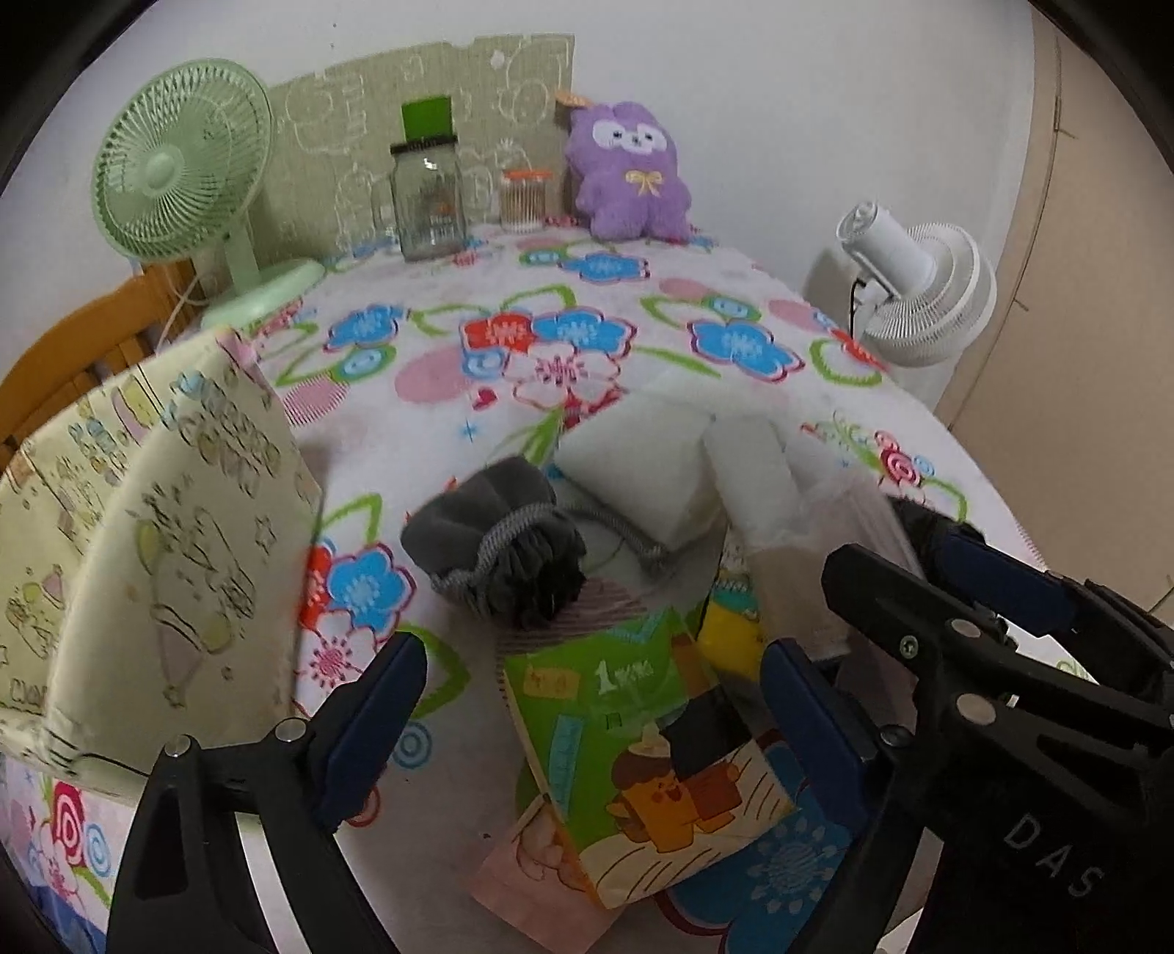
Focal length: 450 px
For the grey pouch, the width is 5 centimeters.
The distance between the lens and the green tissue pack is 10 centimeters.
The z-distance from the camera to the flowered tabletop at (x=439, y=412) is 23 centimeters.
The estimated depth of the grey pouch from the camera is 13 centimeters.
